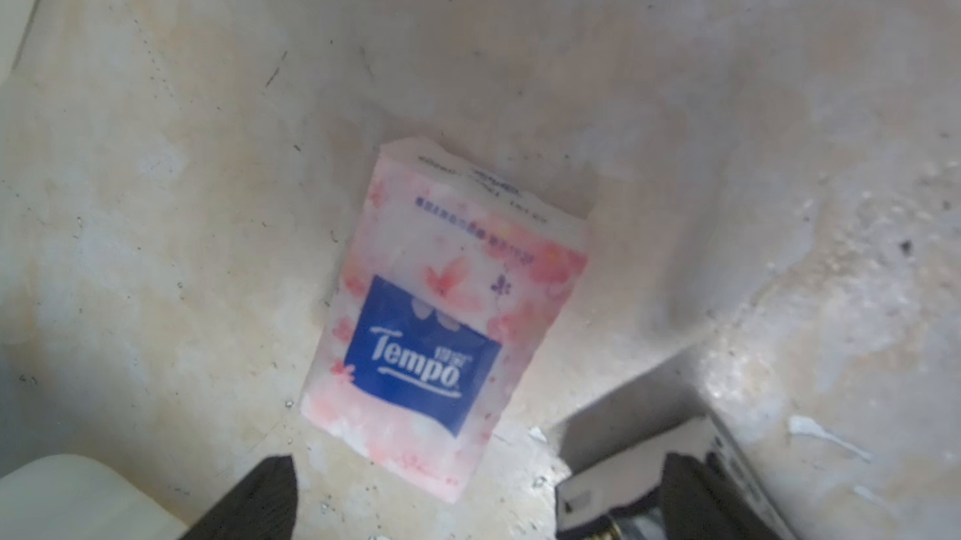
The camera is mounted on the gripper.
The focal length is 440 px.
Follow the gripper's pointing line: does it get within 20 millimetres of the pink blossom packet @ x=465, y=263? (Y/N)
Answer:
N
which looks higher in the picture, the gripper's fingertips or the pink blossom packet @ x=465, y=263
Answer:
the pink blossom packet @ x=465, y=263
